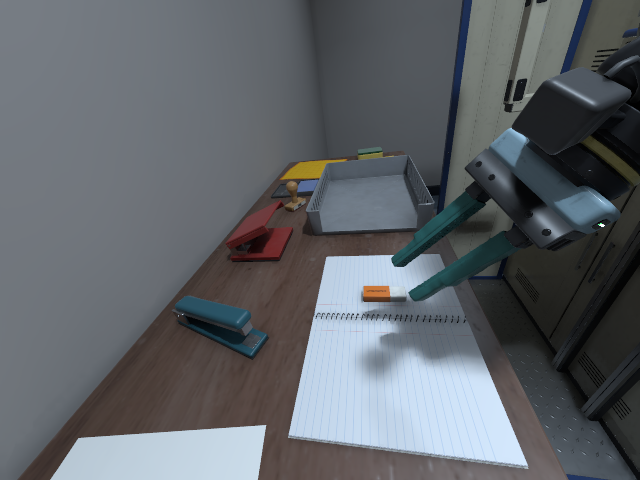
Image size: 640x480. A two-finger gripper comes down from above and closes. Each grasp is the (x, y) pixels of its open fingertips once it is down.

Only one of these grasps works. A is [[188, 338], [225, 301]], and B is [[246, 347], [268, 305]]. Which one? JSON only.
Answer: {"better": "A", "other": "off_balance"}

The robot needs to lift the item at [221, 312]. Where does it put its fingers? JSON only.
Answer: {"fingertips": [[200, 342], [233, 303]]}

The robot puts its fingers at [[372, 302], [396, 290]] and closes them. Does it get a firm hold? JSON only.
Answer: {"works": false, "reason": "too_narrow"}

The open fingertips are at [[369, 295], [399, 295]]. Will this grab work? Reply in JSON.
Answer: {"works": false, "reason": "too_narrow"}

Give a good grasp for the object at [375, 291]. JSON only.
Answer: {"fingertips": [[358, 301], [410, 289]]}

